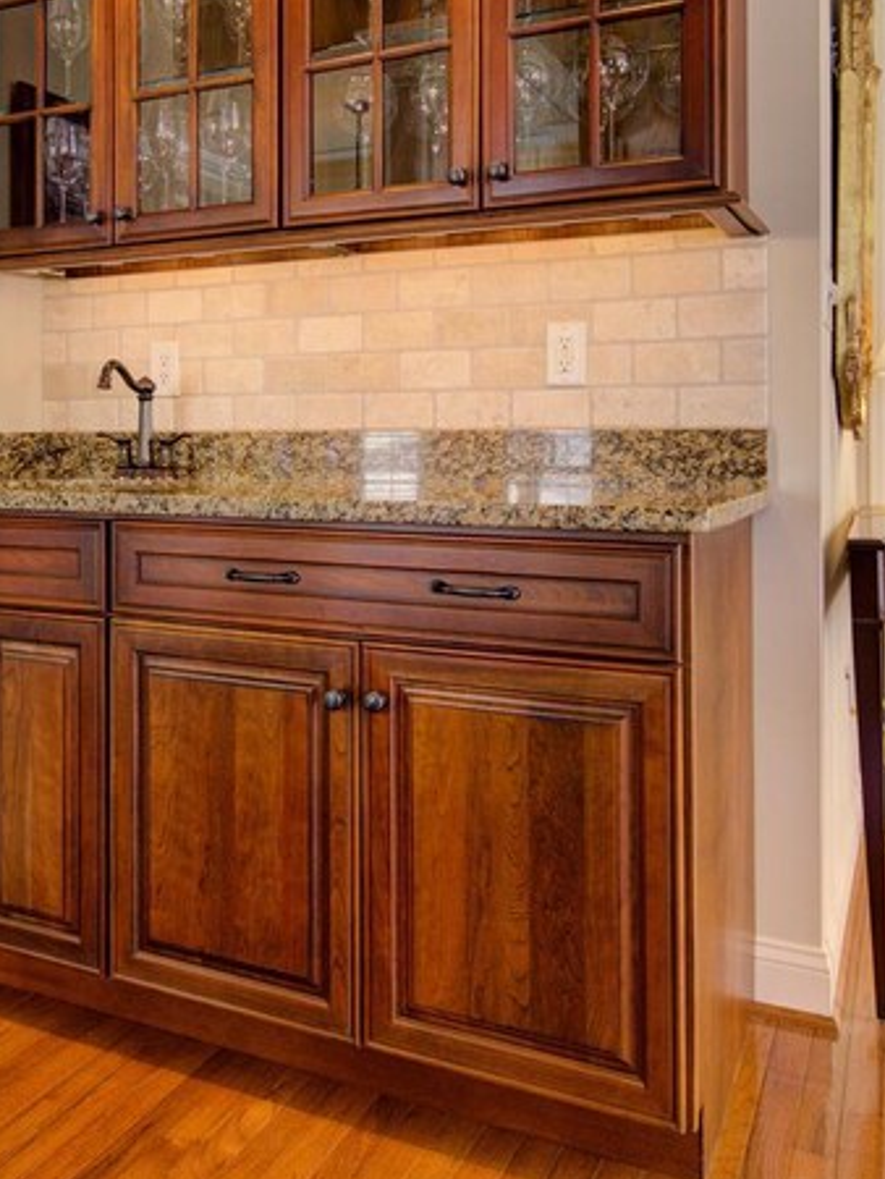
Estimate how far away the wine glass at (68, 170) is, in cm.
256.4
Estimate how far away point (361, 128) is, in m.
2.217
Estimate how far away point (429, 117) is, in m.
2.146
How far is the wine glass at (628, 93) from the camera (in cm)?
198.3
